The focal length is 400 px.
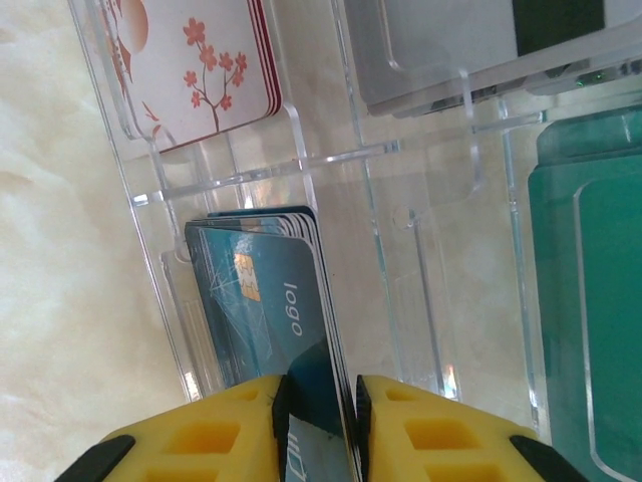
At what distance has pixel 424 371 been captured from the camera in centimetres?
17.6

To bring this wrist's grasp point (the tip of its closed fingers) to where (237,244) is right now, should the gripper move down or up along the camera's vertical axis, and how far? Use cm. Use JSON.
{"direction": "up", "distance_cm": 3.6}

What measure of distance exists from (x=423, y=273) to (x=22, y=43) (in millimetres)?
154

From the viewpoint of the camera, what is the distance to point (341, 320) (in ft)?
0.499

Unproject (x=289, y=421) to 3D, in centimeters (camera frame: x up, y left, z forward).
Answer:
(-4.3, 0.8, 9.5)

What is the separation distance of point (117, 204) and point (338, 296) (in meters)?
0.081

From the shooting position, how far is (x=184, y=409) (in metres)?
0.072

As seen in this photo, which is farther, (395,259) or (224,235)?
(395,259)

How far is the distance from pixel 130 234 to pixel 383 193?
0.093m

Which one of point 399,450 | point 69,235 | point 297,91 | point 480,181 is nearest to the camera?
point 399,450

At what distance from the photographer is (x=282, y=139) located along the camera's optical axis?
134mm

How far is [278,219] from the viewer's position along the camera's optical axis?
0.079 m

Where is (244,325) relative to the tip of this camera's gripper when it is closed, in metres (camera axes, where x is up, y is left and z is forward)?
(0.014, 0.021, 0.010)

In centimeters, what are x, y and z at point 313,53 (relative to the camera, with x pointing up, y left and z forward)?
(6.7, 0.3, 13.8)

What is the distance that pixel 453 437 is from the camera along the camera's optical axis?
0.228 ft

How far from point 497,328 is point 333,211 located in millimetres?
114

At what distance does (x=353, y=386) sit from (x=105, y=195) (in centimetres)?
11.1

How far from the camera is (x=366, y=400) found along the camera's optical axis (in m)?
0.077

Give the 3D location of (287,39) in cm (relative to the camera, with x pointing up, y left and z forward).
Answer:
(6.9, 1.1, 13.2)

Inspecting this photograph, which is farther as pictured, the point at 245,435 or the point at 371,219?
the point at 371,219

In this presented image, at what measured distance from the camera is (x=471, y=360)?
0.192 meters

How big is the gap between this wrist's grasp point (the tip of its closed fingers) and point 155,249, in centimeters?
6.5

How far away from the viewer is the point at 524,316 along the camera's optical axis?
0.211 meters

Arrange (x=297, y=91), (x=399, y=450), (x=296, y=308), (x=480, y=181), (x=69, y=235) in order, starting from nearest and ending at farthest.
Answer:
(x=399, y=450) → (x=296, y=308) → (x=69, y=235) → (x=297, y=91) → (x=480, y=181)

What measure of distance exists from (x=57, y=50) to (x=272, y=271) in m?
0.082

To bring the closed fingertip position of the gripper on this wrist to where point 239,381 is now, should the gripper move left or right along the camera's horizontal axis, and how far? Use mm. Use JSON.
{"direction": "left", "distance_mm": 25}
